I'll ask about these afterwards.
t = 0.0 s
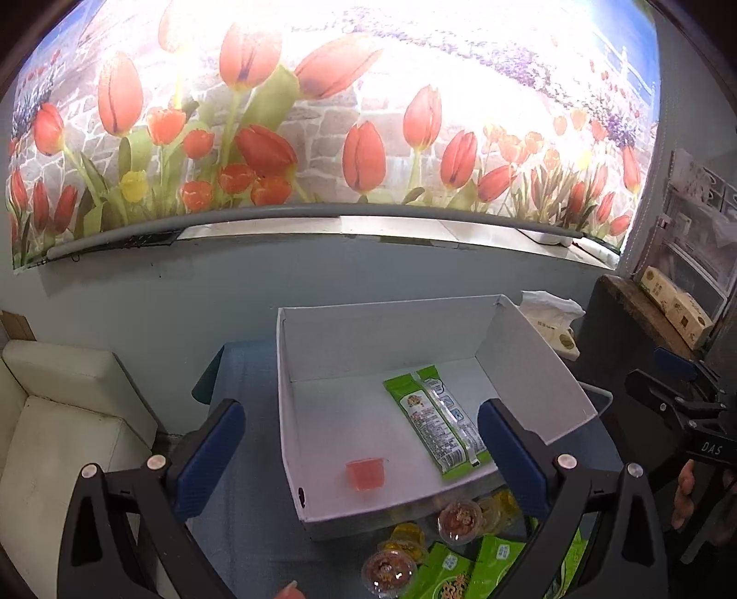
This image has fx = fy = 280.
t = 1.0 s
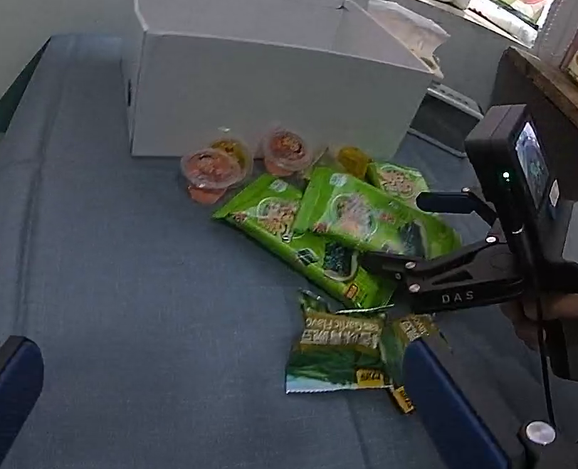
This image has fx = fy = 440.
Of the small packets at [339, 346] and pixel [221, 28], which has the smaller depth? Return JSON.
{"answer": "small packets at [339, 346]"}
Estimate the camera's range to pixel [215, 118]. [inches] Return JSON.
{"answer_in": 14.3}
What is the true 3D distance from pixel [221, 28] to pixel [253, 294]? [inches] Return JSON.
{"answer_in": 14.2}
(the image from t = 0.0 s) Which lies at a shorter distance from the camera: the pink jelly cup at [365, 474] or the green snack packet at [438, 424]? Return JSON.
{"answer": "pink jelly cup"}
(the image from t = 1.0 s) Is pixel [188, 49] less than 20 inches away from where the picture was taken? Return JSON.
{"answer": true}
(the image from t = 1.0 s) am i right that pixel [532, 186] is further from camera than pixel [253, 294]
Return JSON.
{"answer": false}
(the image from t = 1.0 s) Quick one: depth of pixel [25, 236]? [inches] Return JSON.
{"answer_in": 10.7}
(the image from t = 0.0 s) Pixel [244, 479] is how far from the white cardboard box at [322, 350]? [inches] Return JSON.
{"answer_in": 6.8}
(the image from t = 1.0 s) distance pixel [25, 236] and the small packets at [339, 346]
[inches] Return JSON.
{"answer_in": 9.1}
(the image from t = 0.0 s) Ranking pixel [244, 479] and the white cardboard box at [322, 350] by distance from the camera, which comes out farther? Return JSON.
{"answer": "white cardboard box at [322, 350]"}
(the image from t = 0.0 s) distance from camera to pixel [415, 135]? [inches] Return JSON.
{"answer_in": 12.8}
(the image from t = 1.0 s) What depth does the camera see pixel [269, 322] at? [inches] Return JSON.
{"answer_in": 11.6}
